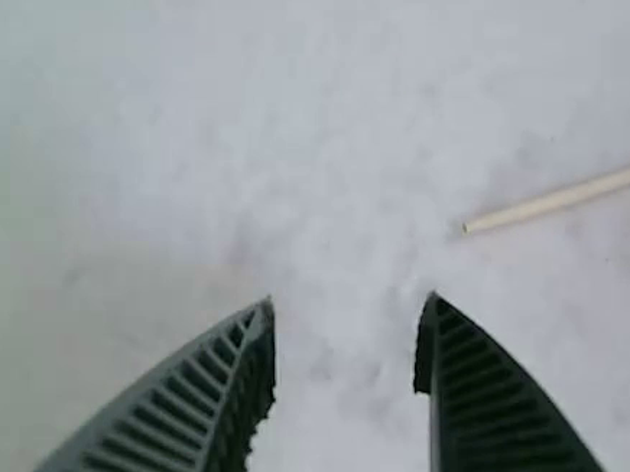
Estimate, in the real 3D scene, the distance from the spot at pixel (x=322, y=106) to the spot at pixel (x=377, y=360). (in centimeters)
7.3
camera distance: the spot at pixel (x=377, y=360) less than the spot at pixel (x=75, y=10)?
yes
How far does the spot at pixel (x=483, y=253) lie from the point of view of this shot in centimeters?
17.7
